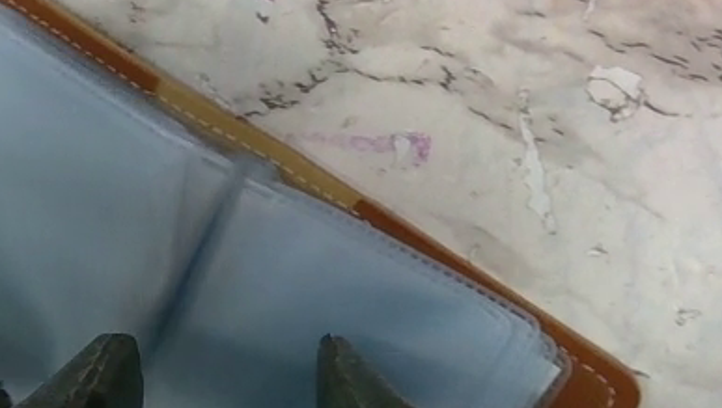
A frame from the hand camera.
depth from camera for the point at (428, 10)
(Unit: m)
Roughly 0.139 m
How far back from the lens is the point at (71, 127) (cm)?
Roughly 15.4 cm
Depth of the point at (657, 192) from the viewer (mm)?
Roughly 133 mm
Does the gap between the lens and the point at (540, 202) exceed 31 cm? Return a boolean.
False
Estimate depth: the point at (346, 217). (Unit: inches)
Roughly 5.7 in
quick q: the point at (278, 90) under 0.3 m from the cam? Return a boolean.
True
